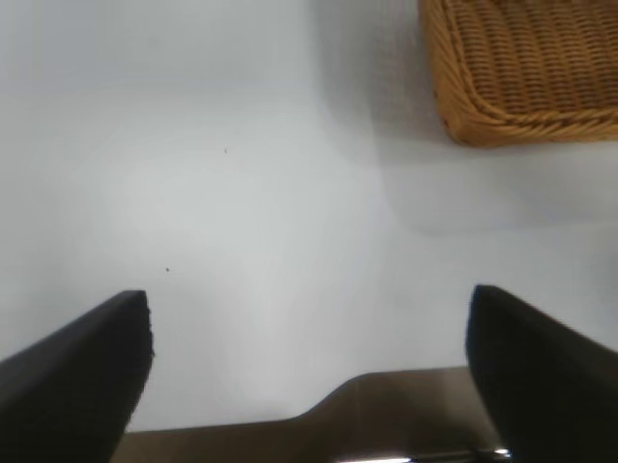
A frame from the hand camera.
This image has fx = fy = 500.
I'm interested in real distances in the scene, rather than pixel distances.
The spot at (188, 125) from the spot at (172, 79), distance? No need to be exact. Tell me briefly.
It comes to 4 centimetres.
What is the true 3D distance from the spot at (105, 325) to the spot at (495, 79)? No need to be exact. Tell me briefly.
Approximately 37 centimetres.
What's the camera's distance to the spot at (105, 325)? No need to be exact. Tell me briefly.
Depth: 10 centimetres.
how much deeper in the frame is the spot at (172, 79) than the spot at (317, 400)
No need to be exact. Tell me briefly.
The spot at (172, 79) sits 6 centimetres further back.
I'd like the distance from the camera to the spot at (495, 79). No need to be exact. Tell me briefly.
I'd estimate 39 centimetres.
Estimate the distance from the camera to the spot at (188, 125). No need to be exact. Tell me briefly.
37 centimetres.
